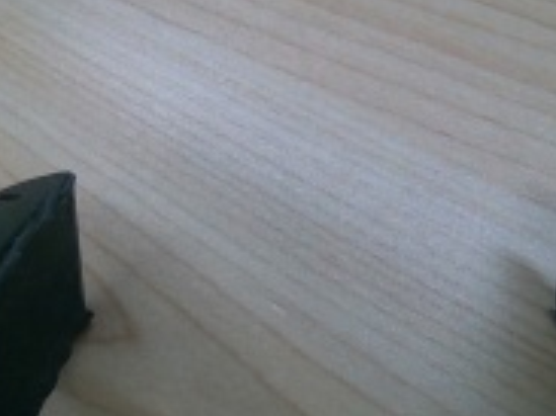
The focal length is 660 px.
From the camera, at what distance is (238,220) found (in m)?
0.112

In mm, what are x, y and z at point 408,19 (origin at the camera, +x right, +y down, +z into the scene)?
(26, -38, 132)

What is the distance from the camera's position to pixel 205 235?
0.364 ft

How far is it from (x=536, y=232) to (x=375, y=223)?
27 mm

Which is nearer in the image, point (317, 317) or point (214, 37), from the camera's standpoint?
point (317, 317)

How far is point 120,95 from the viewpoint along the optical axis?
0.403ft

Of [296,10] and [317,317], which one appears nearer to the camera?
[317,317]

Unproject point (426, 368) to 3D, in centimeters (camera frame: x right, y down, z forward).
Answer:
(2.2, 2.4, 10.2)

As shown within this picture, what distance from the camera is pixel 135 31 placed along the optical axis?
129 millimetres

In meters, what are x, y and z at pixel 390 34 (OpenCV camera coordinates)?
(0.022, -0.035, 0.130)

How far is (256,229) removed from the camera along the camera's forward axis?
4.40 inches

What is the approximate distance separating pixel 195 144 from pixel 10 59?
42mm

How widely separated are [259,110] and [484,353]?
0.185ft

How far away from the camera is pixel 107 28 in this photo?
5.10 inches

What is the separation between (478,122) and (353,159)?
2.5cm

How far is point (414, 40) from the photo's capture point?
0.130 metres

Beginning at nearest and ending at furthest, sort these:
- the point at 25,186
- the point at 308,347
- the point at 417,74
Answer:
the point at 25,186 → the point at 308,347 → the point at 417,74

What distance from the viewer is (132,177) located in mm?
115

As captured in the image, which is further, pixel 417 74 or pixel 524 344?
pixel 417 74

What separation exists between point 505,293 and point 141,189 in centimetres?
6.3

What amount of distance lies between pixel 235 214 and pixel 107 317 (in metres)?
0.027

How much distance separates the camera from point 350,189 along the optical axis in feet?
0.378

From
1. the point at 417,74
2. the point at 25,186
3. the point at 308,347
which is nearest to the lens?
the point at 25,186
